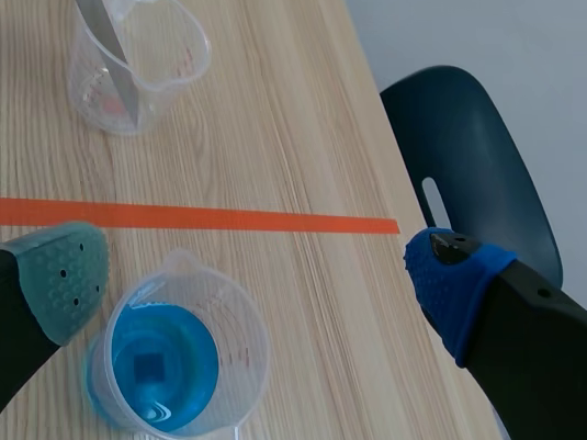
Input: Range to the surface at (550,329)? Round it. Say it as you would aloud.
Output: seven centimetres
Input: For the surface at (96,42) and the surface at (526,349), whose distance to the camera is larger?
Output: the surface at (96,42)
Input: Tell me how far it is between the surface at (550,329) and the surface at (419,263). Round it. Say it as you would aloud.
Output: four centimetres
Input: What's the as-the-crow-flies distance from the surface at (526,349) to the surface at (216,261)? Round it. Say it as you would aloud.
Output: thirty centimetres
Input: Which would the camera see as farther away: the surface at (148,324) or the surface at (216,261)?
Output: the surface at (216,261)
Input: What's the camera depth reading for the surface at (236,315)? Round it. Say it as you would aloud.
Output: twenty-six centimetres
